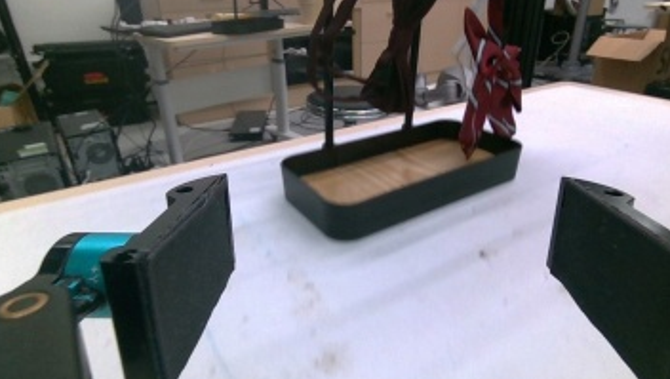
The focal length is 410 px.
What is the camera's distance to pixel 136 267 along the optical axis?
0.206ft

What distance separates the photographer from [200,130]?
2486 mm

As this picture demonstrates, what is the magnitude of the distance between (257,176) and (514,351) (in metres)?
0.26

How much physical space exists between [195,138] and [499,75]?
7.227ft

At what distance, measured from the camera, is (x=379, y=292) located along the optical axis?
0.779ft

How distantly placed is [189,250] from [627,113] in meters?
0.62

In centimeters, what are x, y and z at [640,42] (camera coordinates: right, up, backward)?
(141.9, 68.1, -183.0)

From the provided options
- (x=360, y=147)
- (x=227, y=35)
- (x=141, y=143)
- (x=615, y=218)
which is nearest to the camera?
(x=615, y=218)

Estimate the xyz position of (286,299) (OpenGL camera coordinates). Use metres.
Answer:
(-0.027, -0.062, -0.234)

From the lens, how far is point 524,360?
0.19 metres

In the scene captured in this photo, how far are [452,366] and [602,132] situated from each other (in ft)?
1.33

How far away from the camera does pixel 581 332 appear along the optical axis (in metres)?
0.21

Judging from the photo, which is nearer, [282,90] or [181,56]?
[282,90]

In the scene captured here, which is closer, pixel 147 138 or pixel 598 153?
pixel 598 153

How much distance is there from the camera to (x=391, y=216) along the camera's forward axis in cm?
29.1

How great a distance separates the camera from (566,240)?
0.303ft

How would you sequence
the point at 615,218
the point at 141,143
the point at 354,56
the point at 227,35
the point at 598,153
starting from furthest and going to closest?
the point at 354,56
the point at 141,143
the point at 227,35
the point at 598,153
the point at 615,218

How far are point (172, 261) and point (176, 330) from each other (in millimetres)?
12

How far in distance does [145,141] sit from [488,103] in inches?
90.34

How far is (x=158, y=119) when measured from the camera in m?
2.59

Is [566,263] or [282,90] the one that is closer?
[566,263]

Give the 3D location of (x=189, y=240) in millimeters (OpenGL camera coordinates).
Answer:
(-27, -9, -78)

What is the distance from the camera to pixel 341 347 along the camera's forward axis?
20.3cm
